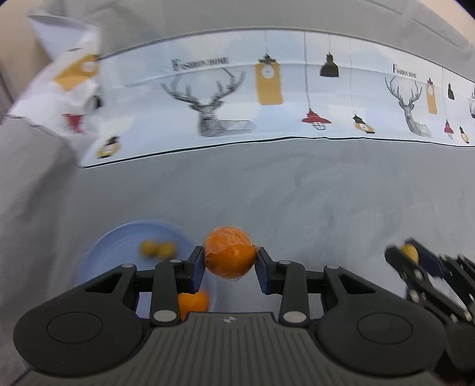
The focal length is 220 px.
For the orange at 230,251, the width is 3 cm.
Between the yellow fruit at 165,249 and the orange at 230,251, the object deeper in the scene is the yellow fruit.
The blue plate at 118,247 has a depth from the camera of 29 cm.
